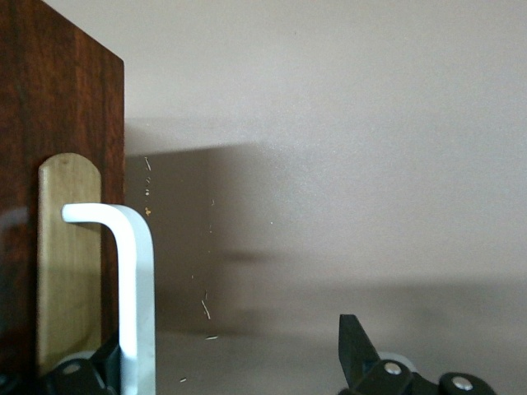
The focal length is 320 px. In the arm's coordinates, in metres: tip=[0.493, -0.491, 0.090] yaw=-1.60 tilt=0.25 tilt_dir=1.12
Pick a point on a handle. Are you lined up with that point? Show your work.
Handle: at (130, 230)
Spot straight below the gripper: (282, 277)
Error right in the image ≈ -0.027 m
Error up in the image ≈ 0.051 m
Image right, in the arm's axes = (cos(yaw), sin(yaw)) = (cos(-1.60), sin(-1.60)) = (-0.029, -1.000)
Image up, in the arm's axes = (-sin(yaw), cos(yaw)) = (1.000, -0.029)
Move = error right · image right + error up · image up = -0.027 · (-0.029, -1.000) + 0.051 · (1.000, -0.029) = (0.052, 0.026) m
Target = tip + move = (0.493, -0.491) + (0.052, 0.026) = (0.545, -0.465) m
Distance to move = √(0.052² + 0.026²) = 0.058 m
Lined up (within 0.02 m)? 0.058 ≥ 0.02, so no
